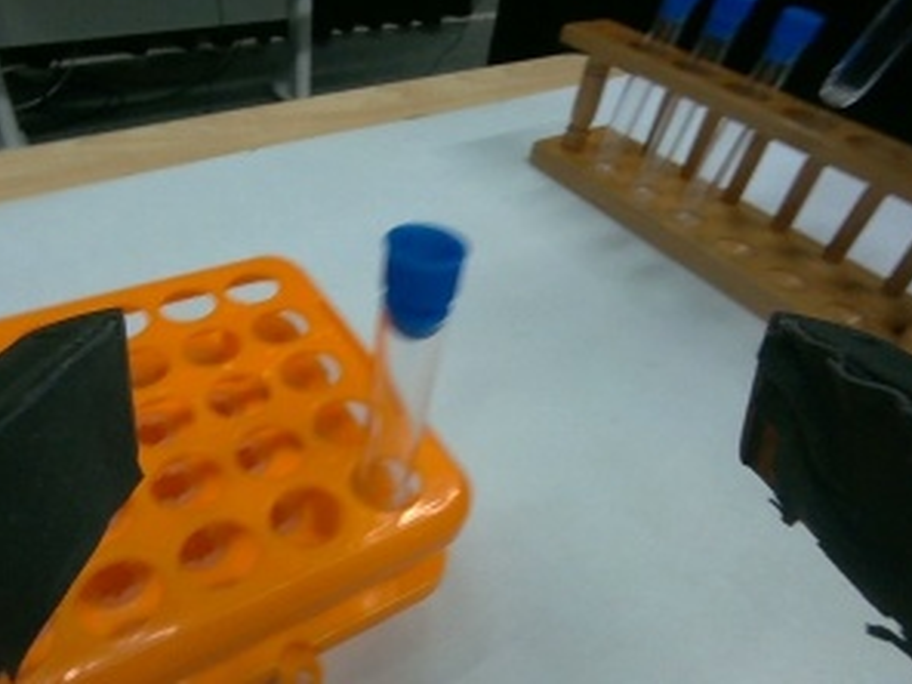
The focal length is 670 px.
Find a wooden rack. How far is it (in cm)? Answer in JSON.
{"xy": [737, 244], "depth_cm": 34.4}
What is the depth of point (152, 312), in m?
0.22
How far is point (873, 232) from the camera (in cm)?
39.0
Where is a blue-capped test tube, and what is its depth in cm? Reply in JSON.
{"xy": [423, 244], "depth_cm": 13.1}
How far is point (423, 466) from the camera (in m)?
0.18
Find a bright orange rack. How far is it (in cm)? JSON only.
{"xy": [251, 568], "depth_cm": 15.3}
